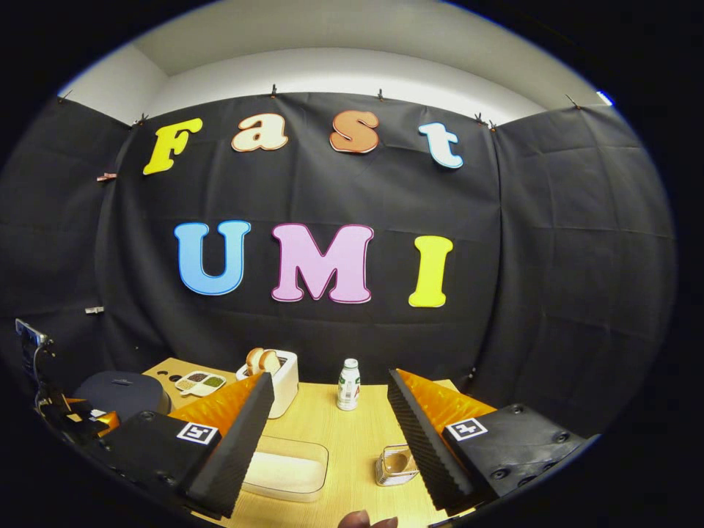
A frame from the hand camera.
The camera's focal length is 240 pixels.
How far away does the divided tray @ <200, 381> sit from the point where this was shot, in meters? 0.606 meters or so.
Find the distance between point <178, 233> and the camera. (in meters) Looks like 0.713 meters.
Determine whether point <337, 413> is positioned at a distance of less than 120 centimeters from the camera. Yes.
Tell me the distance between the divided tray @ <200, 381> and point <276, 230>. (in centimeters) Approximately 69.6 centimeters.
